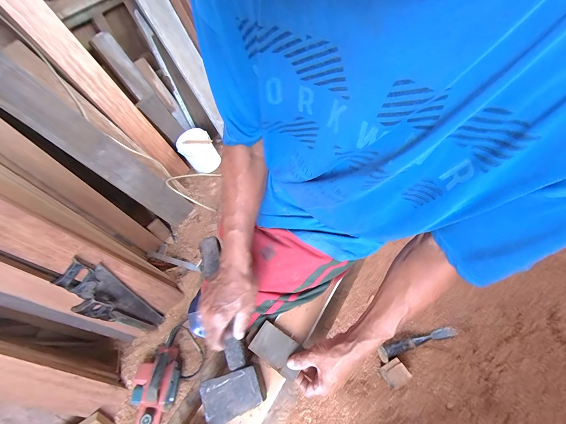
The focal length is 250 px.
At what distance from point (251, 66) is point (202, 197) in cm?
118.5

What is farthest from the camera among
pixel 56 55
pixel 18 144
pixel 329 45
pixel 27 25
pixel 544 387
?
pixel 27 25

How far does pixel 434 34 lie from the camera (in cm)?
16.2

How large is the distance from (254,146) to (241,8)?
0.201 meters

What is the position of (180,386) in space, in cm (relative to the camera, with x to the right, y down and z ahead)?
(-38.4, 65.1, 93.9)

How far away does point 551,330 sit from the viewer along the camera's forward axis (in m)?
0.576

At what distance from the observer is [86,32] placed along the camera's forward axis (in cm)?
125.3

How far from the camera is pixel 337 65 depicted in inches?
8.51

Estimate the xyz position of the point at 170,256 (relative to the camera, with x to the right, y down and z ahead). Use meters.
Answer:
(-0.553, 0.220, 1.238)

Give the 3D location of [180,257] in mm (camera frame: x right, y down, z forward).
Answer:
(-501, 221, 1234)

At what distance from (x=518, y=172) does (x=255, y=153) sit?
0.320 meters

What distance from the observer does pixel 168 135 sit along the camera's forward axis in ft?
4.973

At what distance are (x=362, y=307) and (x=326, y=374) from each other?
0.393 m

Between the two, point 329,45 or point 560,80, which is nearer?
point 560,80

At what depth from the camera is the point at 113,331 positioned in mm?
909

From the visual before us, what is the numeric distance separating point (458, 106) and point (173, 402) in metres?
1.167

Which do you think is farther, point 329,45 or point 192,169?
point 192,169

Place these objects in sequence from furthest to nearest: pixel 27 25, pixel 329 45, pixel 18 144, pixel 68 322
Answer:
1. pixel 27 25
2. pixel 68 322
3. pixel 18 144
4. pixel 329 45

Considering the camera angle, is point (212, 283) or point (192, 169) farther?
point (192, 169)

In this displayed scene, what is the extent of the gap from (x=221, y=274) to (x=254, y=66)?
304 mm

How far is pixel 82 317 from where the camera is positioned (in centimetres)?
80.7

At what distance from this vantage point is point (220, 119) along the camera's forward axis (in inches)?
59.83

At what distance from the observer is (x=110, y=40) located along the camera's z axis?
1.361 m
